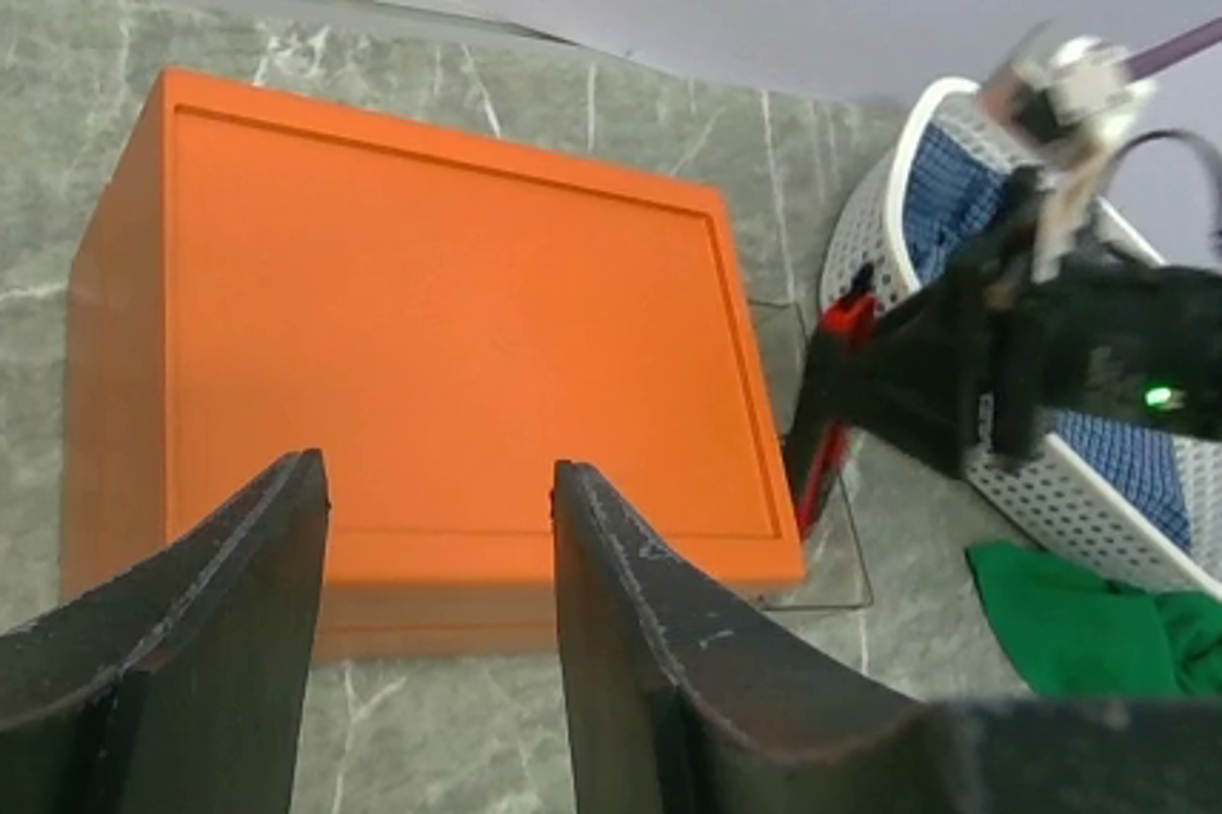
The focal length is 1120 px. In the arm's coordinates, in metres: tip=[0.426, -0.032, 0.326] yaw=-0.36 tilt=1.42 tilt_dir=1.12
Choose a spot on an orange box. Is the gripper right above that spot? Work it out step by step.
Orange box: pixel (426, 329)
Going straight down, the gripper lands at: (35, 780)
Error right in the picture ≈ 0.072 m
Error up in the picture ≈ 0.126 m
Picture right, in the arm's axes = (cos(yaw), sin(yaw)) = (cos(-0.36), sin(-0.36)) = (0.936, -0.352)
Picture up, in the arm's axes = (-sin(yaw), cos(yaw)) = (0.352, 0.936)
Move = error right × picture right + error up × picture up = 0.072 × (0.936, -0.352) + 0.126 × (0.352, 0.936) = (0.112, 0.093) m
New position = tip + move = (0.426, -0.032) + (0.112, 0.093) = (0.538, 0.061) m
Length of the move = √(0.112² + 0.093²) = 0.146 m
Lined up (within 0.02 m)? 0.146 ≥ 0.02, so no
